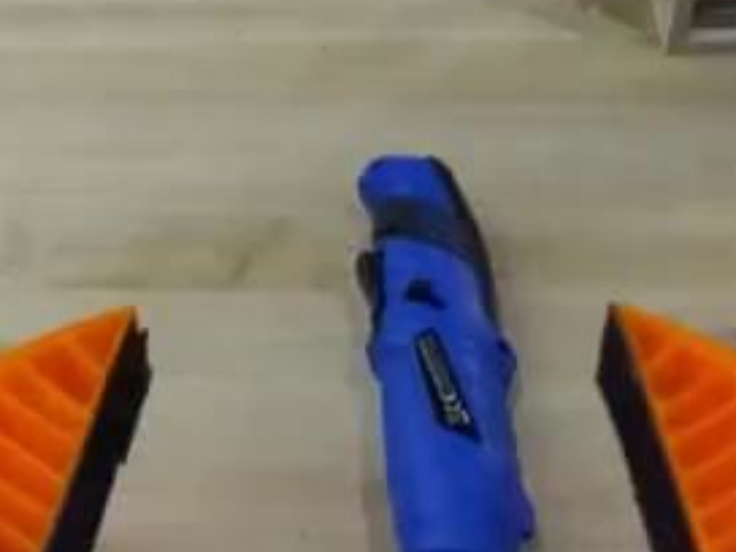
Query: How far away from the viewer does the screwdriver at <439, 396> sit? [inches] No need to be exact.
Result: 14
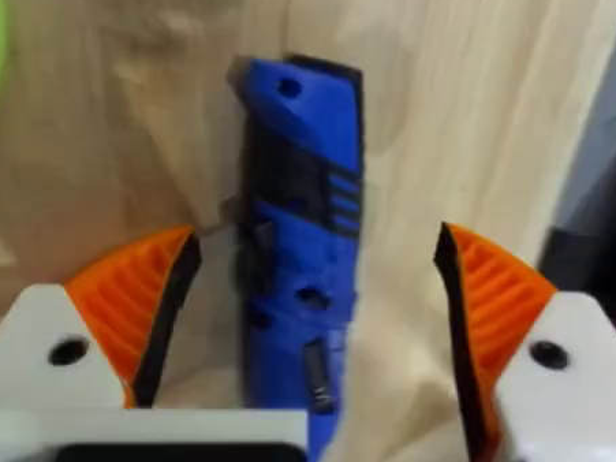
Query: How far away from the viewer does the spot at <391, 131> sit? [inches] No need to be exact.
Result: 9
